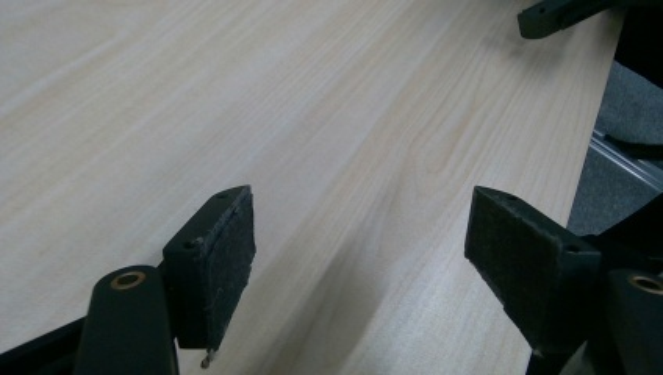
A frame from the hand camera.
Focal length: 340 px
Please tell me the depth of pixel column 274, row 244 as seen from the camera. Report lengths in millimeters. 134
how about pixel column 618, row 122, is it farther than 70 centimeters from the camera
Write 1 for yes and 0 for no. 1
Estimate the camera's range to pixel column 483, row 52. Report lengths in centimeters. 21.3
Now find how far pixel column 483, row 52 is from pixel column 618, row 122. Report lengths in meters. 1.481
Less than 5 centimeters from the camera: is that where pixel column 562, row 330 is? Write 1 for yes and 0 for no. 0
